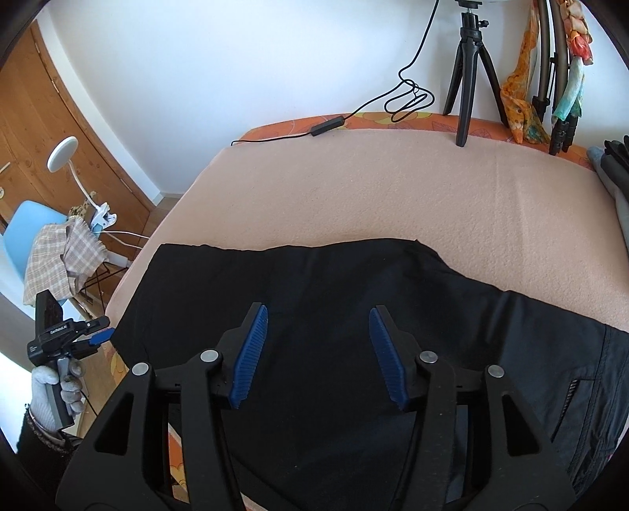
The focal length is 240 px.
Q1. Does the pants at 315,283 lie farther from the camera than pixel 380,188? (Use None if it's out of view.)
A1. Nope.

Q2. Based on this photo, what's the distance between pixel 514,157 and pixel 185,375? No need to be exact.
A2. 403 millimeters.

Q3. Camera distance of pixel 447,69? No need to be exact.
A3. 274 millimeters.

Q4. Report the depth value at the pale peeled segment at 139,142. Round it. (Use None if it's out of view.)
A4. None

